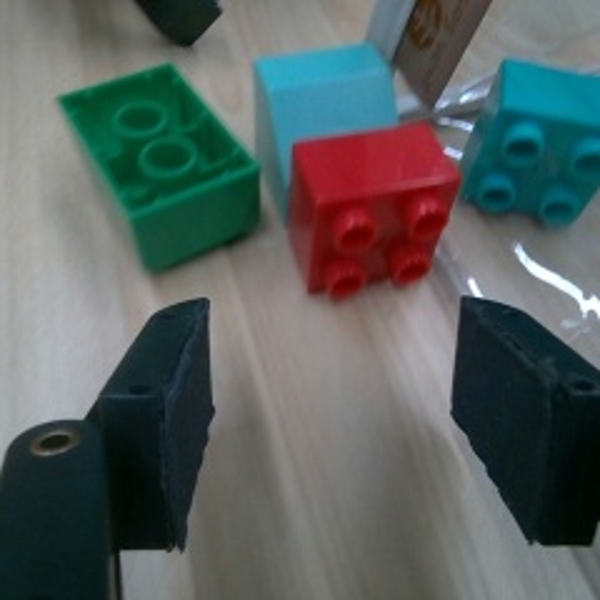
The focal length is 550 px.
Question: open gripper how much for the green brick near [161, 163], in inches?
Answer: Something like 1.2 inches.

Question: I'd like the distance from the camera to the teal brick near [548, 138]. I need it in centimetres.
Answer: I'd say 12.4 centimetres.

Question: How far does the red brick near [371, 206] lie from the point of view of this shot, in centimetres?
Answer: The camera is 10.9 centimetres from the red brick near [371, 206].

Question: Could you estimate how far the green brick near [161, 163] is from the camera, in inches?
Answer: Looks like 5.0 inches.

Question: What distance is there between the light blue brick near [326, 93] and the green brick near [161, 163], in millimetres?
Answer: I'd say 42 millimetres.

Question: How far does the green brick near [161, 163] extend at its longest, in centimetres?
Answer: Approximately 4.9 centimetres.

